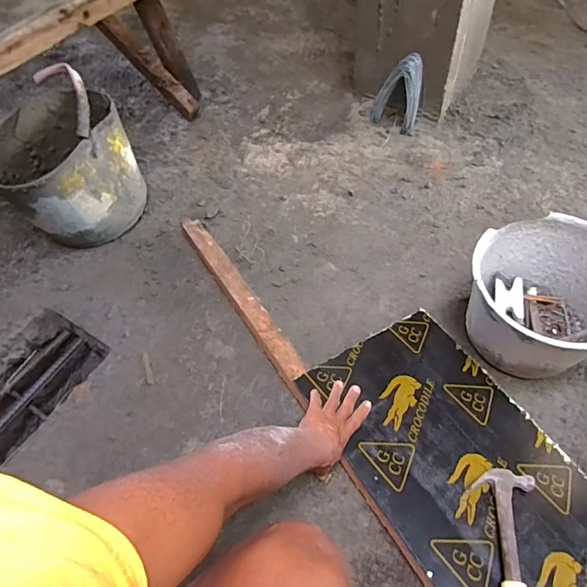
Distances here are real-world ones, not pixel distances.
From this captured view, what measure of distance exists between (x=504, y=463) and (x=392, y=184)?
2.322 ft

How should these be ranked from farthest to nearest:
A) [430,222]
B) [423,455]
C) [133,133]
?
1. [133,133]
2. [430,222]
3. [423,455]

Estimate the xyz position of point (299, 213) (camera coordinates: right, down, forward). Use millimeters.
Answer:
(21, -200, 1105)

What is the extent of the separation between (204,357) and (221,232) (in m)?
0.325

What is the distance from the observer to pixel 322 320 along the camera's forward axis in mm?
909

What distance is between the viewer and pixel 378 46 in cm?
116.3

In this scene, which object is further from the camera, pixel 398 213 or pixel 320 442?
pixel 398 213

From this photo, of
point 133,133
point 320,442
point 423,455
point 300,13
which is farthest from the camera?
point 300,13

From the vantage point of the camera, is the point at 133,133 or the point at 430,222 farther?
the point at 133,133

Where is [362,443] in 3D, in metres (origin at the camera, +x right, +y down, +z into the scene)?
(0.116, 0.247, 0.705)

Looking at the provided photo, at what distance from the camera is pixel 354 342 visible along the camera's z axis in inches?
34.24

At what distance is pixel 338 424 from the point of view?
69.2cm

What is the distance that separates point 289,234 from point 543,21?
1.306 metres

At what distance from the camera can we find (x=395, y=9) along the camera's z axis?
107.7 cm

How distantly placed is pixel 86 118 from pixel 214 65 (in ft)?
2.258

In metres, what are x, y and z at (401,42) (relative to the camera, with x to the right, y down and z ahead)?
(0.288, -0.656, 1.128)

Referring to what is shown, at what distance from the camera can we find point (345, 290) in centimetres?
95.3

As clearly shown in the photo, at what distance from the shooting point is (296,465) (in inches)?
19.27

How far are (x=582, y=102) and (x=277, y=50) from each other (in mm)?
997

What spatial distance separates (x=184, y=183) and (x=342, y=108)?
52.6cm

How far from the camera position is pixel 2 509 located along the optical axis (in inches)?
9.01

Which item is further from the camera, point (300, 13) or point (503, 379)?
point (300, 13)

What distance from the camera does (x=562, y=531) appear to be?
626 mm
